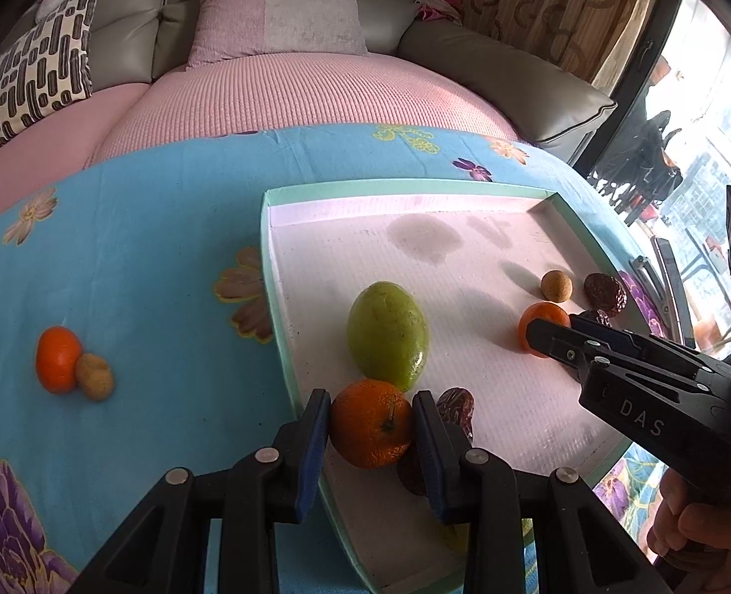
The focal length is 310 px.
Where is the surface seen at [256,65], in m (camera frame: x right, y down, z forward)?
(-0.200, -0.431, 0.418)

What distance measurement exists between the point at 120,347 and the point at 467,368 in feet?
0.68

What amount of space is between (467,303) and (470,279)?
0.87 inches

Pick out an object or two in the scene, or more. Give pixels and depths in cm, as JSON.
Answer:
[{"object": "tray", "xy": [283, 355], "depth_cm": 12.4}, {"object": "green fruit", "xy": [388, 334], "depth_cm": 13.1}]

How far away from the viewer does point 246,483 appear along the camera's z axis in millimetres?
60

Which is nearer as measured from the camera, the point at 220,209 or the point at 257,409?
the point at 257,409

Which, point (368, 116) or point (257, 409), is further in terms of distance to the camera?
point (368, 116)

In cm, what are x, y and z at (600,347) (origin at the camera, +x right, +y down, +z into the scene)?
(10.8, 2.1, 10.9)

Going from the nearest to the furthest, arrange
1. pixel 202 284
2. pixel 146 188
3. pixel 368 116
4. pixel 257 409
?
1. pixel 257 409
2. pixel 202 284
3. pixel 146 188
4. pixel 368 116

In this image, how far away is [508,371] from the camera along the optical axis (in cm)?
17.1

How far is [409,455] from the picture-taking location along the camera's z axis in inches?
4.61

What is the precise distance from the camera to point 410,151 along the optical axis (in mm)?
300

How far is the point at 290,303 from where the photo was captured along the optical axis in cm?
16.9

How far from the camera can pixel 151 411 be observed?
4.73 inches

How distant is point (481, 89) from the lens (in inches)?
21.34

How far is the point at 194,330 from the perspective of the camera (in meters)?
0.15

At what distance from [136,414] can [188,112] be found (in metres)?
0.38

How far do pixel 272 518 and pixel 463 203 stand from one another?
25.6cm
